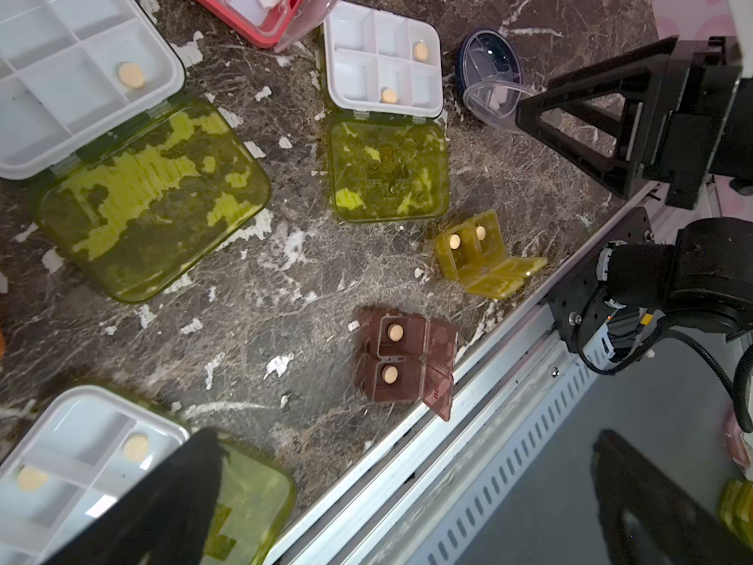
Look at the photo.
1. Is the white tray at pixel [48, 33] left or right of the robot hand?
Left
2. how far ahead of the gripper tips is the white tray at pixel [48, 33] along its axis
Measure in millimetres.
130 mm
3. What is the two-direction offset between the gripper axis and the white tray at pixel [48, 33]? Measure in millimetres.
Left 161 mm, up 86 mm
